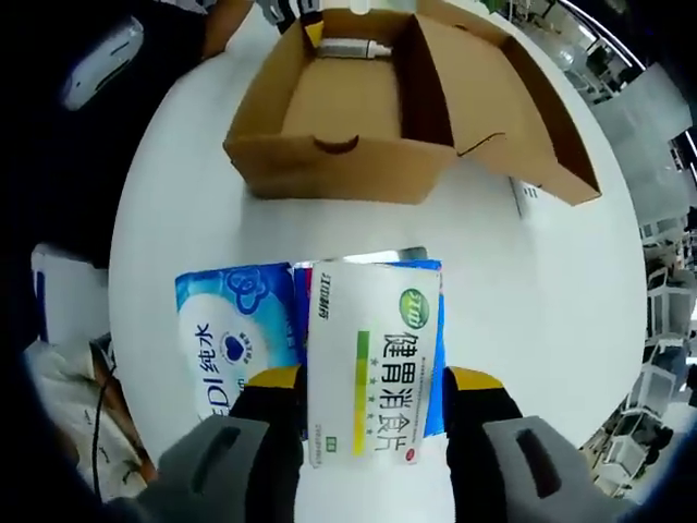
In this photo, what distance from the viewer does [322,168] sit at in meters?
0.16

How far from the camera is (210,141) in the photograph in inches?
8.54

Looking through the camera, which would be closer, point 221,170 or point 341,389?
point 341,389

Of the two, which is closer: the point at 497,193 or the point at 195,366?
the point at 195,366

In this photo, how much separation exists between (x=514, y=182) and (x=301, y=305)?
28.5cm

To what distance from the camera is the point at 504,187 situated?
0.767 feet

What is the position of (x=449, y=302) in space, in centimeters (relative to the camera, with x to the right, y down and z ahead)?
(8.2, 3.5, 20.8)

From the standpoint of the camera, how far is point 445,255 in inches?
8.44

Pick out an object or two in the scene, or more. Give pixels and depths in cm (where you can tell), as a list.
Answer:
- white packet (370,360): 10.7 cm
- open cardboard shoe box (359,98): 23.6 cm
- white tabletop (566,316)
- blue tissue pack (235,338): 13.5 cm

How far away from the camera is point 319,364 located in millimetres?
104

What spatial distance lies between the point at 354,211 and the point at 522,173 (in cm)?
15.2

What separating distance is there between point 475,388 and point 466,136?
151mm

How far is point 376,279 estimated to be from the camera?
0.371 ft

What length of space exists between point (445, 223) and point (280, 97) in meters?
0.23

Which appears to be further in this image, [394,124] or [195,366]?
[394,124]

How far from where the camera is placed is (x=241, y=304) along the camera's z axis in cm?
14.3

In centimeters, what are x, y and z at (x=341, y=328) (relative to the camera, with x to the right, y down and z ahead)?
(-1.1, 3.0, 10.8)

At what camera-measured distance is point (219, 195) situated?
207mm
